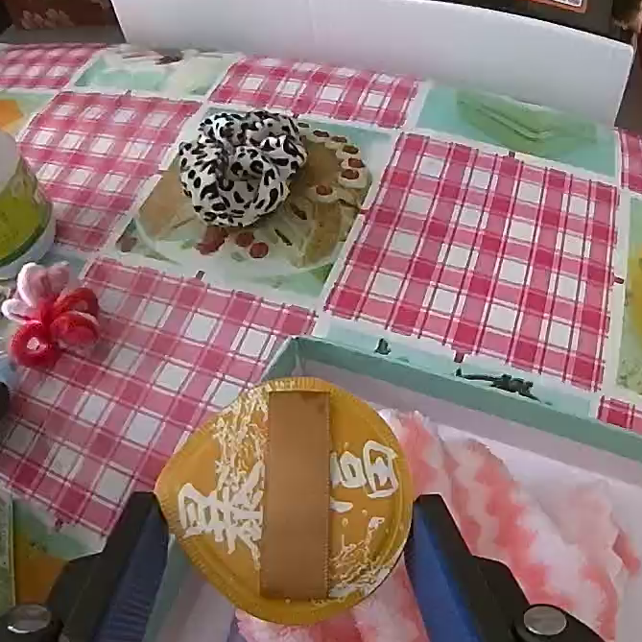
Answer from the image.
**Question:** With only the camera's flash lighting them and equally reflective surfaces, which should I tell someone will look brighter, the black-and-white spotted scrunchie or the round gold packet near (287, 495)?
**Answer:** the round gold packet

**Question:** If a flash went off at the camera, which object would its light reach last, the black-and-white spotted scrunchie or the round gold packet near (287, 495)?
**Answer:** the black-and-white spotted scrunchie

